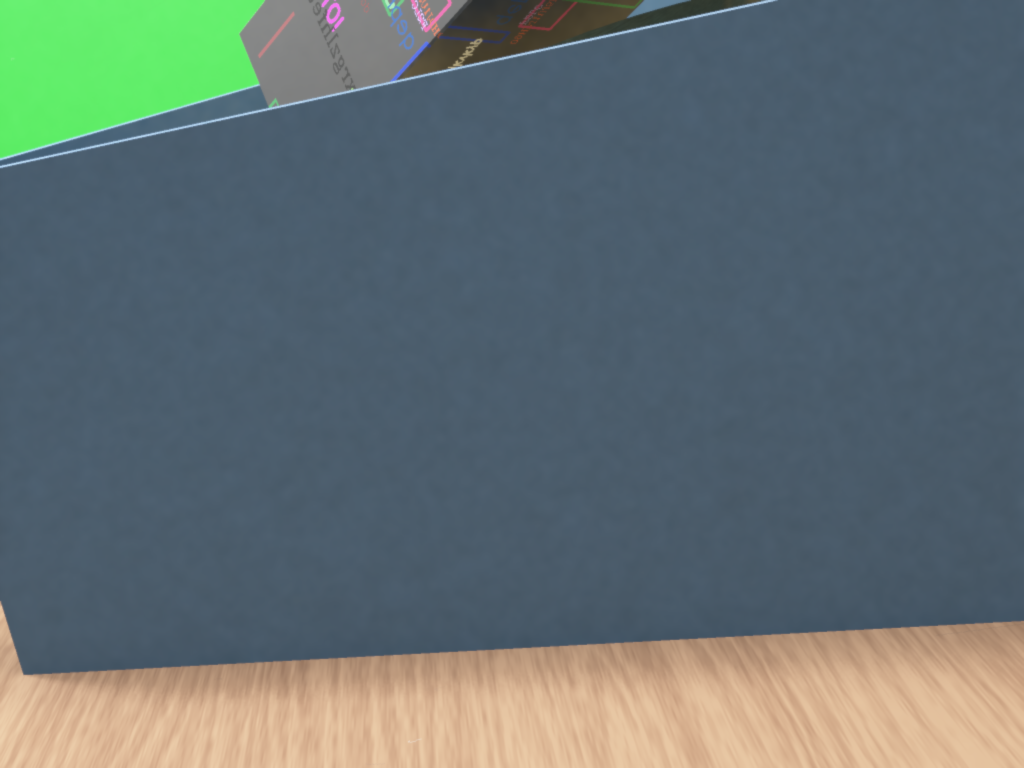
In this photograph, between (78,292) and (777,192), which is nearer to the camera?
(777,192)

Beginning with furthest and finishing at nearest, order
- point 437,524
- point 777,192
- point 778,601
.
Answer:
point 437,524, point 778,601, point 777,192

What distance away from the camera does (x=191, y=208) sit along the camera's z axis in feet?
1.759

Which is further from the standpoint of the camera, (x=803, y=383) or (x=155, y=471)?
(x=155, y=471)

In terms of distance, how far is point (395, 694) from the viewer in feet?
1.717

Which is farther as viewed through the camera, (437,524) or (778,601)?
(437,524)

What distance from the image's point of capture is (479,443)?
20.50 inches

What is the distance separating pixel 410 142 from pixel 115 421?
0.472 ft

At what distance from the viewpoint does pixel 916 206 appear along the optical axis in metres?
0.450

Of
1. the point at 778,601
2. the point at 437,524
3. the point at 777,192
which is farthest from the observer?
the point at 437,524

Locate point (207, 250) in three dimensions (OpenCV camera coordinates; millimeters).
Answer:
(-91, -40, 538)

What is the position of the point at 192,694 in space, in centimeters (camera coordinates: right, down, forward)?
(-10.0, 9.7, 56.3)

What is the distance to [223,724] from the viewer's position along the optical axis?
53.2 cm

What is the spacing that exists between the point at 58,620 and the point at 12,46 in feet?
2.485

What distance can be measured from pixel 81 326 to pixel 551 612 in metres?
0.174

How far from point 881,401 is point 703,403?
0.049 metres

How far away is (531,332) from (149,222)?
0.126 m

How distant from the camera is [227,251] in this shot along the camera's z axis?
0.536 metres

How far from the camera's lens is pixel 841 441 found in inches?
18.77

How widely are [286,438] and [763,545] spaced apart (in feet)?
0.492

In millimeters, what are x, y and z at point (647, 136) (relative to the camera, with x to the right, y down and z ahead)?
(36, -65, 473)

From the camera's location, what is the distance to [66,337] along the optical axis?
0.569 metres

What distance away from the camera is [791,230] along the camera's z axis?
465mm
